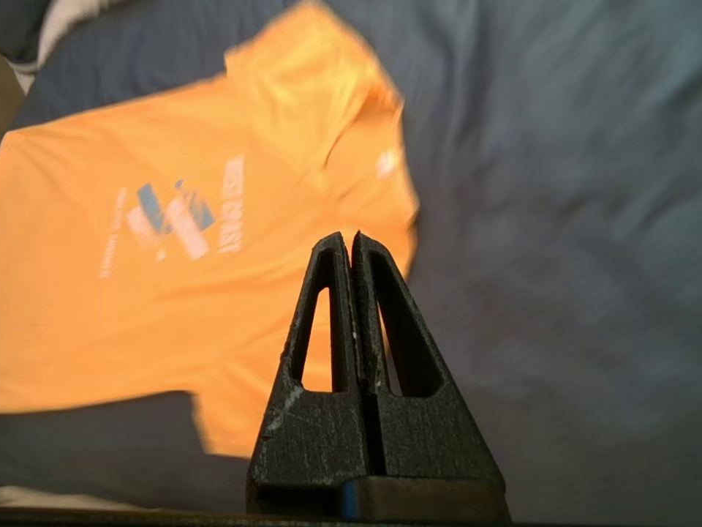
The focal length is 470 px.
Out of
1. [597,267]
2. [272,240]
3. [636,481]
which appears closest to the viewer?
[636,481]

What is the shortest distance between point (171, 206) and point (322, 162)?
186 mm

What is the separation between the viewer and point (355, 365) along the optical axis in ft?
0.312

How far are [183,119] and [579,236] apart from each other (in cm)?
47.8

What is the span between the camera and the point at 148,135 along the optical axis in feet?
1.949

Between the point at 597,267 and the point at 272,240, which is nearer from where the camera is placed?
the point at 597,267

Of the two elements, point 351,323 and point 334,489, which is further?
point 351,323

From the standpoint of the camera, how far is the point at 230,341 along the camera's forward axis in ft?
1.409

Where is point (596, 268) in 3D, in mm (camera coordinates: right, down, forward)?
(196, 4, 398)

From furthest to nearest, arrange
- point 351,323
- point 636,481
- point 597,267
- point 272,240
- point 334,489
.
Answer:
point 272,240
point 597,267
point 636,481
point 351,323
point 334,489

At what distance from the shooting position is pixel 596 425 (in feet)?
1.121

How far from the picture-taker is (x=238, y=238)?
48.6cm

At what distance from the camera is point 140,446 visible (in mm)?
415

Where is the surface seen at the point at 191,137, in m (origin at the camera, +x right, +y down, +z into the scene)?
(-0.203, -0.159, 0.575)

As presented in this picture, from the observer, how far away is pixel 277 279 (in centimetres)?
44.5

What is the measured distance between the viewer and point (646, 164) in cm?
43.3

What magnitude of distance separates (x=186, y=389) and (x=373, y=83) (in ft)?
1.269

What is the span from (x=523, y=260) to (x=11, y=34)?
102.8 cm

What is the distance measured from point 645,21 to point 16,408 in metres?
0.772

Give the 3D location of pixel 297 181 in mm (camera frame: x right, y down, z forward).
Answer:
(-60, -89, 501)

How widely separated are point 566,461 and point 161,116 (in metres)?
0.585

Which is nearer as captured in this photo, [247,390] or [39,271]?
[247,390]

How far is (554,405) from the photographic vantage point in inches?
14.03
